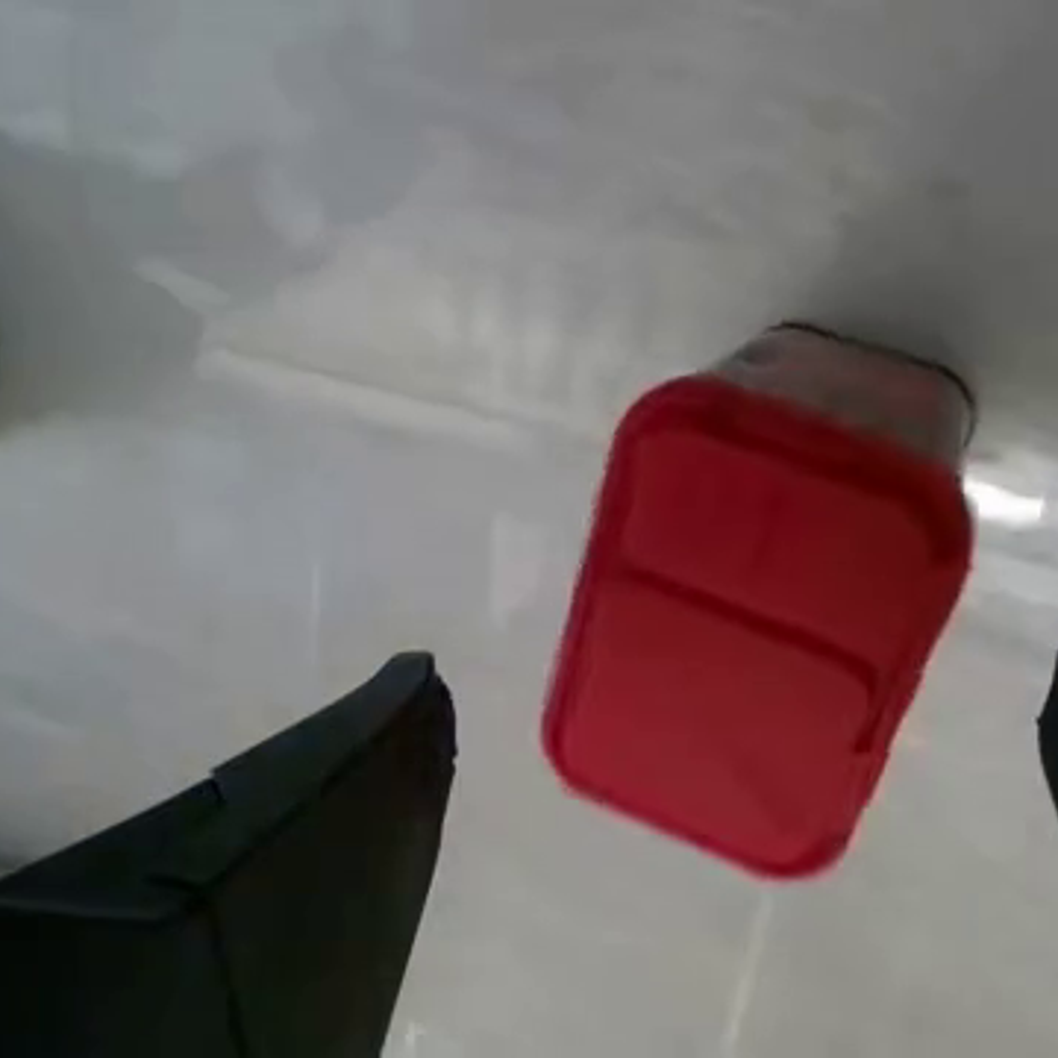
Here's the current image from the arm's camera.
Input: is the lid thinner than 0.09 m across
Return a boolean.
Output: true
